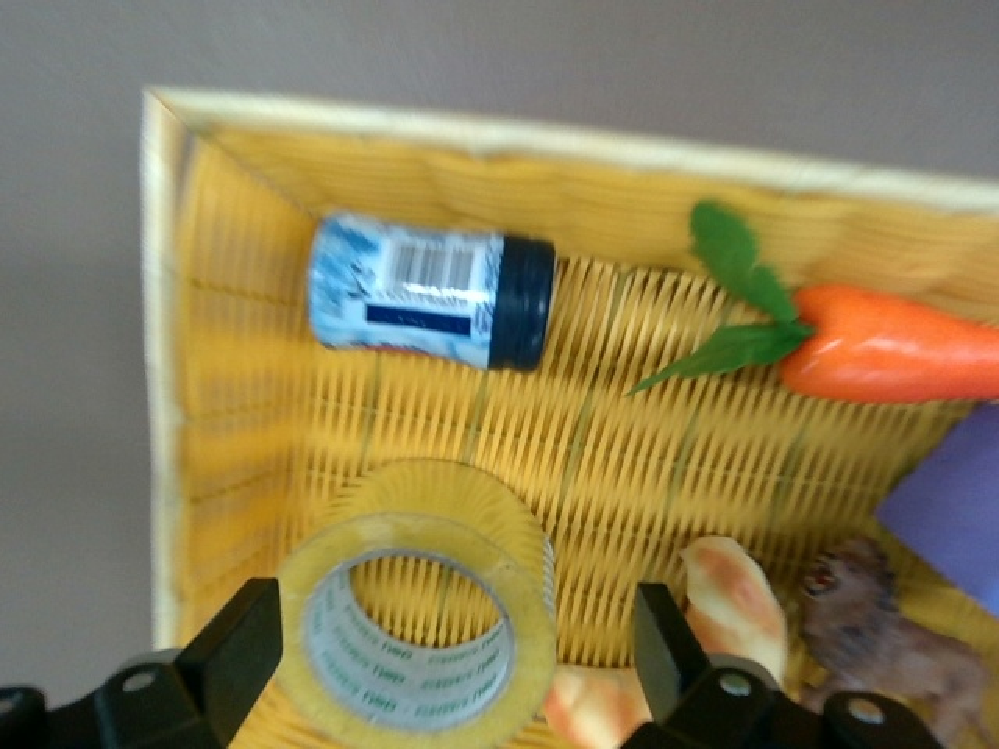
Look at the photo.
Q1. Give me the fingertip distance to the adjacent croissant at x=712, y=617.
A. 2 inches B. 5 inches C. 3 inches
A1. B.

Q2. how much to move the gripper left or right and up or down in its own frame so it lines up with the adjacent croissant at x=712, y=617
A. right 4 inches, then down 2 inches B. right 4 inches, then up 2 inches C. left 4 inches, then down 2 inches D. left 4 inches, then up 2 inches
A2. A.

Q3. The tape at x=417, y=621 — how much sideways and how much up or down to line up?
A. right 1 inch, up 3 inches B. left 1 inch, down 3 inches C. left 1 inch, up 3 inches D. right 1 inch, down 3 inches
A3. B.

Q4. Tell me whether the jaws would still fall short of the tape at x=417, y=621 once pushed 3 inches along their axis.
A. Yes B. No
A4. A.

